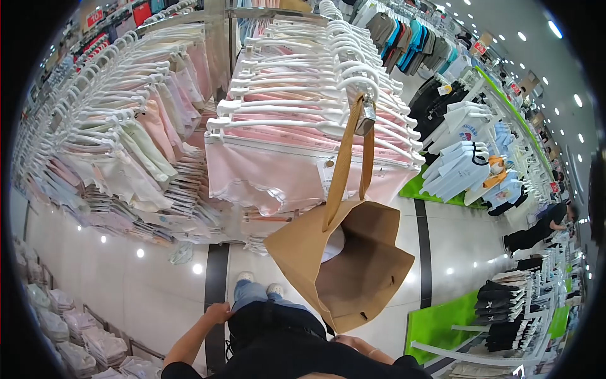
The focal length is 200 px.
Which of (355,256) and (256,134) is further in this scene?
(355,256)

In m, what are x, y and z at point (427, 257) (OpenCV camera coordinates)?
(1.060, 0.535, 1.401)

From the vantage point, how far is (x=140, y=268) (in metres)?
2.01

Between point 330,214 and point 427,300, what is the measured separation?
5.501 feet

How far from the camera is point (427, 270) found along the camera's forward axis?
1338 millimetres

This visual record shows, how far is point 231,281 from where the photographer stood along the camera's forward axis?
1101 mm

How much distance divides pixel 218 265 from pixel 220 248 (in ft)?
0.39

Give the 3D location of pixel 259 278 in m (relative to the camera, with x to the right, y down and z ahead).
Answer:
(-0.284, 0.498, 1.077)

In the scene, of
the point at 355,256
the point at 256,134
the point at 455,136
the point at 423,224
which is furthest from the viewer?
the point at 423,224

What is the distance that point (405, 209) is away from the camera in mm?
1573

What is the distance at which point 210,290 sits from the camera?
1031 millimetres

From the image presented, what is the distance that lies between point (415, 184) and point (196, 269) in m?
3.01

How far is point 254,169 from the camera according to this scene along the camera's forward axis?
25.4 cm

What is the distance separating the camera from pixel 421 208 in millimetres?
1584

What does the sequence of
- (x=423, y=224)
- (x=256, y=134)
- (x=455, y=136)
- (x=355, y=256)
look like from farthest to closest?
(x=423, y=224), (x=455, y=136), (x=355, y=256), (x=256, y=134)

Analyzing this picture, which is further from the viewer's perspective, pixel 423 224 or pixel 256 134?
pixel 423 224

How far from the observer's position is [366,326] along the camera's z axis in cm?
133.7

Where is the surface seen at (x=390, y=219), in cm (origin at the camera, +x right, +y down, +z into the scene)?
(11.9, 3.3, 25.6)

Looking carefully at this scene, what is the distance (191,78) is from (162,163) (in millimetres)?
180

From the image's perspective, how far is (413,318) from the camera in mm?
1135

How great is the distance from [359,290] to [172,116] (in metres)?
0.47

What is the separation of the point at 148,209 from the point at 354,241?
48.0cm
